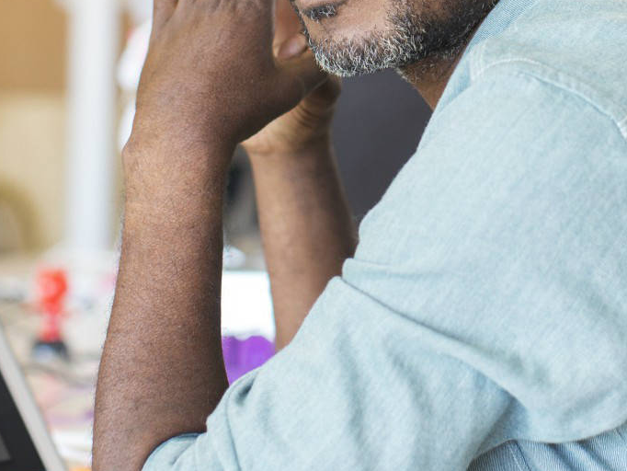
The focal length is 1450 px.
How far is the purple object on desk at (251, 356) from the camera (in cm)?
133.5
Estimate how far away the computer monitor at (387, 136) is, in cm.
165.7
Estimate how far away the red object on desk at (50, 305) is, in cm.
179.4
